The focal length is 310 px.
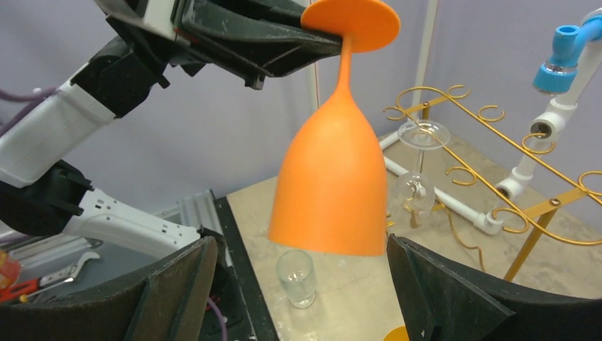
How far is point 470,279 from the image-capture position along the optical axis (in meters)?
0.08

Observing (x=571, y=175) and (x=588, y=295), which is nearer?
(x=588, y=295)

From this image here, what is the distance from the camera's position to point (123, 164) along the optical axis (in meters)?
0.71

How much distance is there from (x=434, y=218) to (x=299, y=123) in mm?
423

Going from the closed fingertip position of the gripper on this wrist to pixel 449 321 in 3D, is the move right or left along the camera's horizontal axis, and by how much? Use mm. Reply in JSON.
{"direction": "right", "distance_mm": 41}

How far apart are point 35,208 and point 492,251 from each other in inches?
31.19

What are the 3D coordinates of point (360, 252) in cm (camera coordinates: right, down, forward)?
(3.3, 4.7, 18.8)

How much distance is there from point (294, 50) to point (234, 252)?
57.1 centimetres

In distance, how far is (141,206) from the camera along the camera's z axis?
2.626ft

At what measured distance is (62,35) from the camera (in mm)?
535

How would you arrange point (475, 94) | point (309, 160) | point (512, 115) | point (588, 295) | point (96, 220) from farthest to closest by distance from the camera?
point (475, 94)
point (512, 115)
point (588, 295)
point (96, 220)
point (309, 160)

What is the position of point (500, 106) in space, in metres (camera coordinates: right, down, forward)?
(0.490, -0.174, 0.774)

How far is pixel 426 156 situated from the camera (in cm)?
88.5

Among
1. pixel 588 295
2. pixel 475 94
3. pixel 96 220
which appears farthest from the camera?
pixel 475 94

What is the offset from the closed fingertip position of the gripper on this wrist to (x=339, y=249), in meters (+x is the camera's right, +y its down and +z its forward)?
(0.022, 0.019, 0.037)

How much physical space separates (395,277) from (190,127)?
689 mm

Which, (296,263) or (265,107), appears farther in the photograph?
(265,107)

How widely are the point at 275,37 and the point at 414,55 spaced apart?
0.77m

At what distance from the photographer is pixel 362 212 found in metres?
0.19

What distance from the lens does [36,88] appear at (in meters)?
0.57

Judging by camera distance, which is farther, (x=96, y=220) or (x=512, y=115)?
(x=512, y=115)

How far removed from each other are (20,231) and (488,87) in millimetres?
979

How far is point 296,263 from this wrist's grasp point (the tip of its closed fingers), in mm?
443

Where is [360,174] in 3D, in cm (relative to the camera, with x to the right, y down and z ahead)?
(3.4, 0.0, 19.4)

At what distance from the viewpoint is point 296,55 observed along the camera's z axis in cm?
25.3

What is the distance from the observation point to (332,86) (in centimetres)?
82.4

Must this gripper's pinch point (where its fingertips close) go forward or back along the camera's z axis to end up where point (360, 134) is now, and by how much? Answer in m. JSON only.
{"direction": "forward", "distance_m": 0.058}
